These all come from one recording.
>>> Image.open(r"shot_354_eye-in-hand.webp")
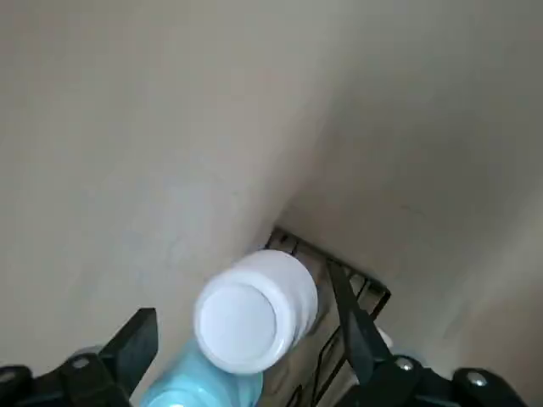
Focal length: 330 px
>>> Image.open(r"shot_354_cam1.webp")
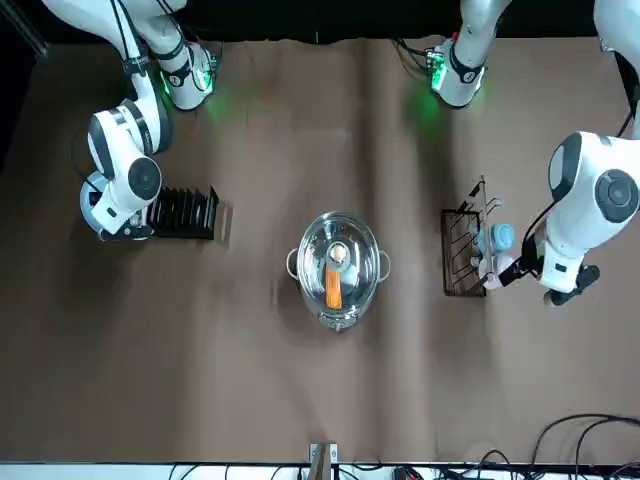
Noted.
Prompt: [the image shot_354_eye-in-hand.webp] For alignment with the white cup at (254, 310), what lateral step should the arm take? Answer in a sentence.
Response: Taken left-right from the claw, the white cup at (254, 310) is located 0.2 centimeters to the left.

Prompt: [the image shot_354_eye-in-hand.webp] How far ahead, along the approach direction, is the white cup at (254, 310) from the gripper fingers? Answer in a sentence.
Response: The approach-axis offset between the TCP and the white cup at (254, 310) is 2.2 centimeters.

